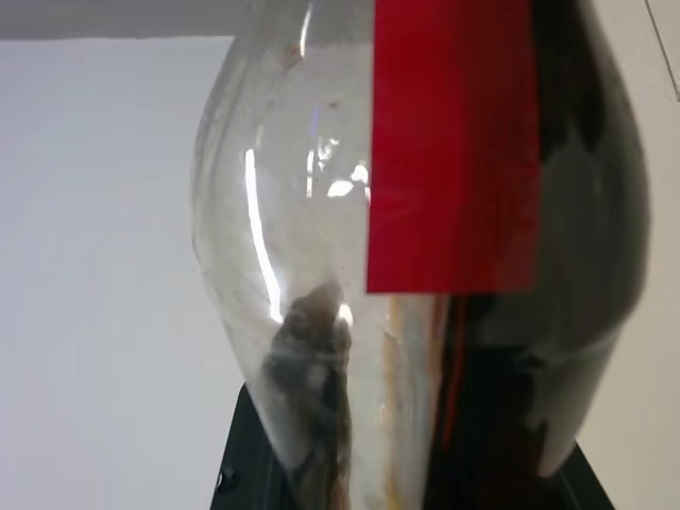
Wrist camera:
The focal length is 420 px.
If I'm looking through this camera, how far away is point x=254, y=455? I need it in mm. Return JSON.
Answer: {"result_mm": 65}
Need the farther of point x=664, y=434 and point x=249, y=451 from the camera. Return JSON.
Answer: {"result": "point x=664, y=434"}
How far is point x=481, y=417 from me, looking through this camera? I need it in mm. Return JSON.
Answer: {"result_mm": 60}
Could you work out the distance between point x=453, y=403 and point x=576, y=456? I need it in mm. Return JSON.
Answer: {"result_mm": 20}
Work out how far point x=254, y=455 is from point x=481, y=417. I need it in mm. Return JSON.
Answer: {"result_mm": 35}
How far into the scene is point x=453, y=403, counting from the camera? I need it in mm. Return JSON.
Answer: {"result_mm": 63}
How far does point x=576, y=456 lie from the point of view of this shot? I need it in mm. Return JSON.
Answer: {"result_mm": 62}
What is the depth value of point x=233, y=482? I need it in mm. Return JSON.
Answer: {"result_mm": 64}
